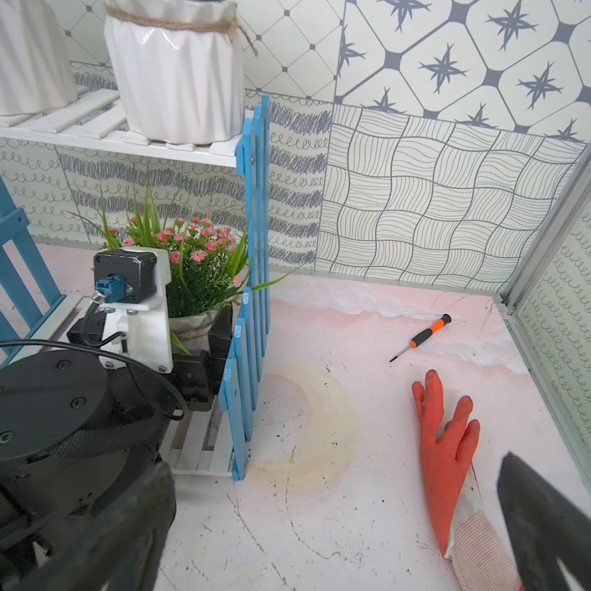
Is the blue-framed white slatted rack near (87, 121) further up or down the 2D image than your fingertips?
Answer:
up
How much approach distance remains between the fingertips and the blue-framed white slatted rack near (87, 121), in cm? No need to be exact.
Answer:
22 centimeters
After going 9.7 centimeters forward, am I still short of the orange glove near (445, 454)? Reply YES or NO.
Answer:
YES
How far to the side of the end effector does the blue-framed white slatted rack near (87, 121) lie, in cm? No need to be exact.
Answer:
19 centimeters left
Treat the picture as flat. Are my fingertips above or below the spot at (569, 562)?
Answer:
above
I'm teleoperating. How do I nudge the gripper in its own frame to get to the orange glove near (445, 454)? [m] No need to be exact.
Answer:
0.12 meters right, 0.23 meters down and 0.19 meters forward
